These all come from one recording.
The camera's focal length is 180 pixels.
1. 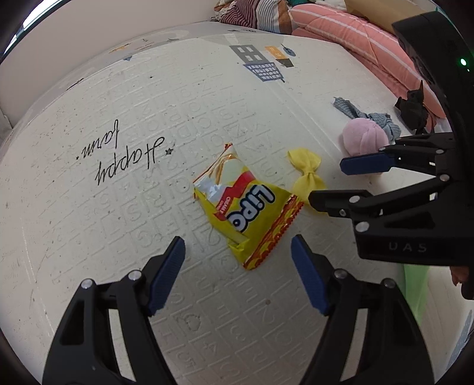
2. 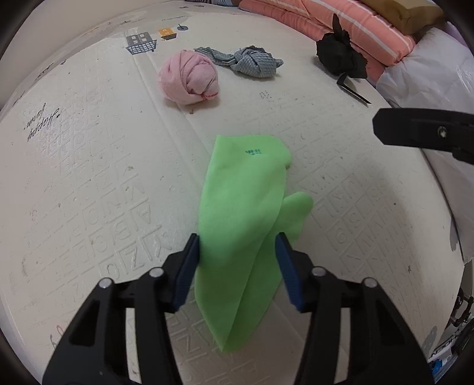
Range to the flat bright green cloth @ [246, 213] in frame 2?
4.8 inches
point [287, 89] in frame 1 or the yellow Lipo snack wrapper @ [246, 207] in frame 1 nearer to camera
The yellow Lipo snack wrapper @ [246, 207] in frame 1
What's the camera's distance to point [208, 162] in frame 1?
6.3 inches
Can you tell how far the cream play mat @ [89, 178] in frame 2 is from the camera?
5.1 inches
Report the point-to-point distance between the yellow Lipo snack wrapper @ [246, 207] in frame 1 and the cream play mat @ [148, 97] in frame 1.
7.5 inches
